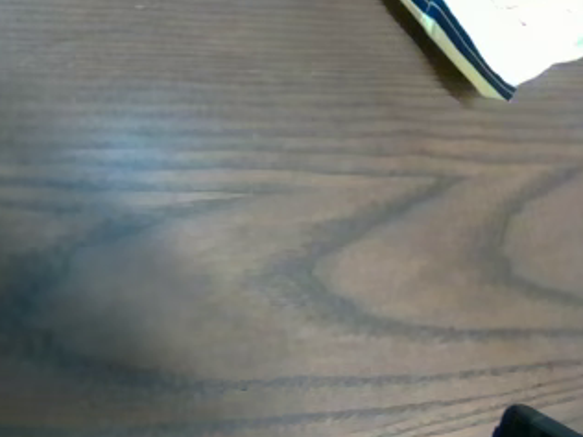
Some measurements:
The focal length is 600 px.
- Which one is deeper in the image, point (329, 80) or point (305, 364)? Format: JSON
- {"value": "point (329, 80)"}
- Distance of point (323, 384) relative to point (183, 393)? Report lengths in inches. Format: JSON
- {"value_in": 2.1}
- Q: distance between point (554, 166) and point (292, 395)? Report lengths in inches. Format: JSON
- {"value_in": 7.6}
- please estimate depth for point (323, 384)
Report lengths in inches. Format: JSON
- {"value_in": 8.9}
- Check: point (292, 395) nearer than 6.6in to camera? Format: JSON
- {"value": false}
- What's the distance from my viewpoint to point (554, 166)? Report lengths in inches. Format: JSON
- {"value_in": 12.9}
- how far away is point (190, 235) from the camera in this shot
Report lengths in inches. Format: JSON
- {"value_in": 8.9}
